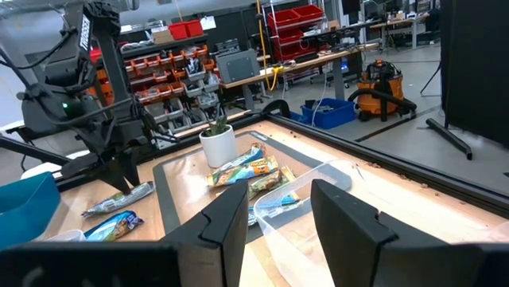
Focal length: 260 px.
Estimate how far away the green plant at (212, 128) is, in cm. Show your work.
Actual size ≈ 5.2 cm
Opposite edges: (204, 132), (226, 123)
Apparent size = √((226 - 204)² + (132 - 123)²) = 24 px
Depth = focal length · actual size / apparent size = 260 · 5.2 / 24 = 56.3 cm
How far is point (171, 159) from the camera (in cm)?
67.6
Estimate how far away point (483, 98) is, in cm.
187.1
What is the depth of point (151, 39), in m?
2.108
